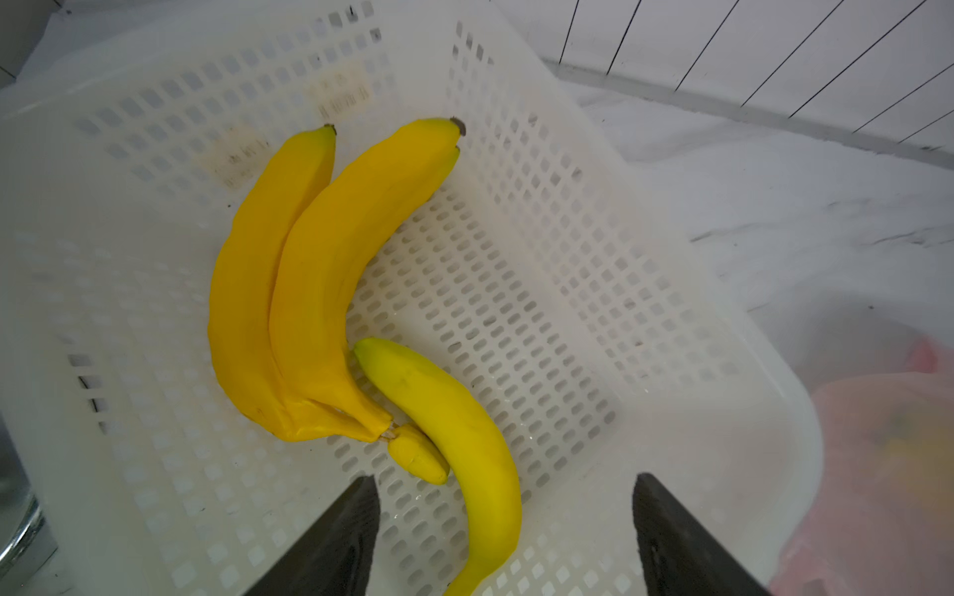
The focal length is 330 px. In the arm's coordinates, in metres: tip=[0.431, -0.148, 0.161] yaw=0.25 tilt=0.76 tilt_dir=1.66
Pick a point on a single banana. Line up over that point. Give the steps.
Single banana: at (454, 434)
Going straight down, the gripper lands at: (466, 445)
Error right in the picture ≈ -0.006 m
Error up in the picture ≈ 0.006 m
Picture right, in the arm's axes = (cos(yaw), sin(yaw)) = (cos(0.25), sin(0.25)) = (0.969, 0.247)
Picture up, in the arm's axes = (-sin(yaw), cos(yaw)) = (-0.247, 0.969)
Move = error right × picture right + error up × picture up = -0.006 × (0.969, 0.247) + 0.006 × (-0.247, 0.969) = (-0.007, 0.004) m
New position = tip + move = (0.431, -0.148) + (-0.007, 0.004) = (0.424, -0.144) m
Length of the move = √((-0.007)² + 0.004²) = 0.008 m
Already lined up (within 0.02 m)? 0.008 < 0.02, so yes
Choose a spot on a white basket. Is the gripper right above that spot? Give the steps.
White basket: at (671, 289)
Going straight down, the gripper lands at: (466, 445)
Error right in the picture ≈ 0.102 m
Error up in the picture ≈ 0.075 m
Picture right, in the arm's axes = (cos(yaw), sin(yaw)) = (cos(0.25), sin(0.25)) = (0.969, 0.247)
Picture up, in the arm's axes = (-sin(yaw), cos(yaw)) = (-0.247, 0.969)
Move = error right × picture right + error up × picture up = 0.102 × (0.969, 0.247) + 0.075 × (-0.247, 0.969) = (0.080, 0.098) m
New position = tip + move = (0.431, -0.148) + (0.080, 0.098) = (0.511, -0.050) m
Length of the move = √(0.080² + 0.098²) = 0.127 m
Lined up (within 0.02 m)? 0.127 ≥ 0.02, so no
